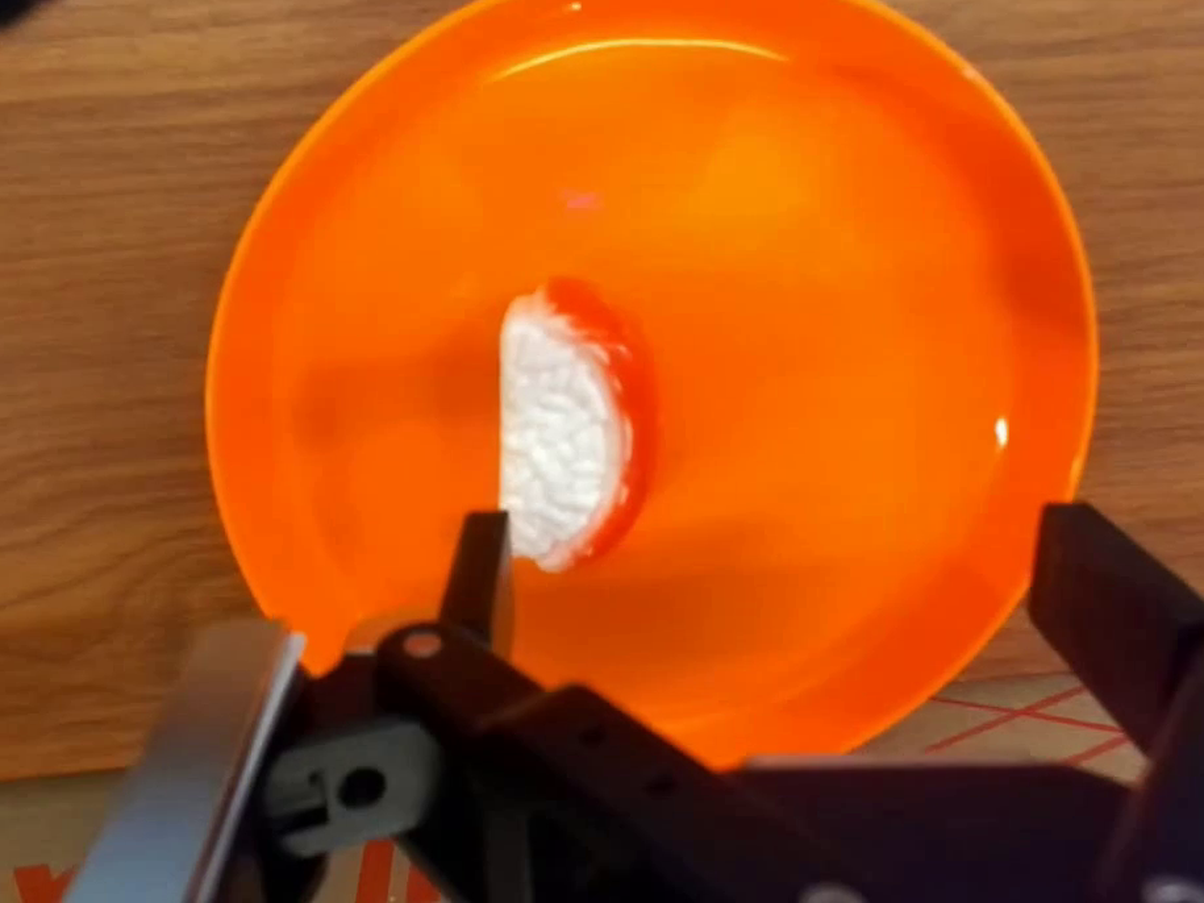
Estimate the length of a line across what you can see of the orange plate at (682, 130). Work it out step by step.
True size: about 18.1 cm
Edges: (239, 247), (1086, 444)
Apparent size = sqrt((1086 - 239)^2 + (444 - 247)^2) = 870 px
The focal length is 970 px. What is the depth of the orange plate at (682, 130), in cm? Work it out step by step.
Distance from the camera = focal length * true size / apparent size = 970 * 18.1 / 870 = 20.2 cm
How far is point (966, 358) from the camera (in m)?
0.221
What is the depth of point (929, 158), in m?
0.202
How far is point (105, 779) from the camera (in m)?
0.245
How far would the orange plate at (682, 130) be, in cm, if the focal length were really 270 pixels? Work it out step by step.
Distance from the camera = focal length * true size / apparent size = 270 * 18.1 / 870 = 5.6 cm
